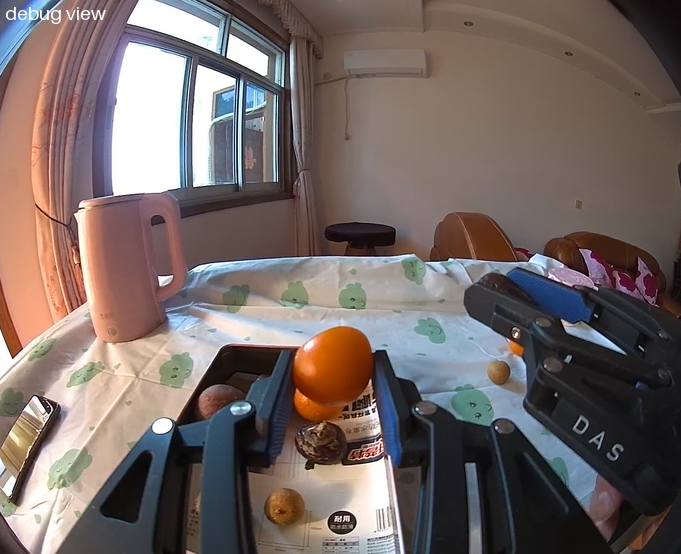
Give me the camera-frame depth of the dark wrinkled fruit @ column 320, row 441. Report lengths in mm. Depth: 164 mm.
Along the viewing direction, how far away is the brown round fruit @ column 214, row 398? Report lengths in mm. 168 mm, roughly.
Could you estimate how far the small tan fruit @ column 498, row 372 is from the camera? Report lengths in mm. The camera is 240 mm from the small tan fruit @ column 498, row 372.
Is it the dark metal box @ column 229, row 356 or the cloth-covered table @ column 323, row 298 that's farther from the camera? It would be the cloth-covered table.
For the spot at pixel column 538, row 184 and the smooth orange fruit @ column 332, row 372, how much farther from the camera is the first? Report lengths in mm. About 1869 mm further away.
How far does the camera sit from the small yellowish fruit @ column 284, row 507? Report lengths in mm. Roughly 112 mm.
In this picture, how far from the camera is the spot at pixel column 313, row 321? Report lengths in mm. It's 377 mm away.
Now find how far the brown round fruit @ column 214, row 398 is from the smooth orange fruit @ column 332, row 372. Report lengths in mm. Close to 127 mm.
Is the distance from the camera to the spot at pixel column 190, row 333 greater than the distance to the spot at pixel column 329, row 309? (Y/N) N
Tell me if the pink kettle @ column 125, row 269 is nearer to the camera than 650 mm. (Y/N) Y
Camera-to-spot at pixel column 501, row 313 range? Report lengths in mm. The depth is 101 mm.
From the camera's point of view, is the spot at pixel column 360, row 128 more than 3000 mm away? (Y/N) N
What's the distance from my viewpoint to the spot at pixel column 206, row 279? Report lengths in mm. It's roughly 418 mm from the lens.
